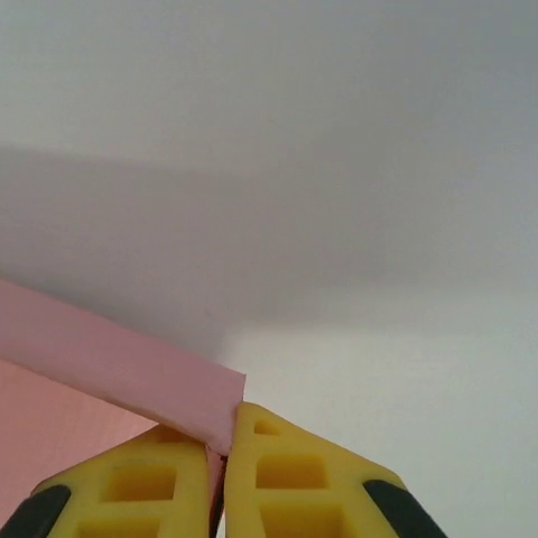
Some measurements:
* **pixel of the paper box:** (16,381)
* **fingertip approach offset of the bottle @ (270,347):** not in view
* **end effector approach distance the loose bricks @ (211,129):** no loose bricks in view
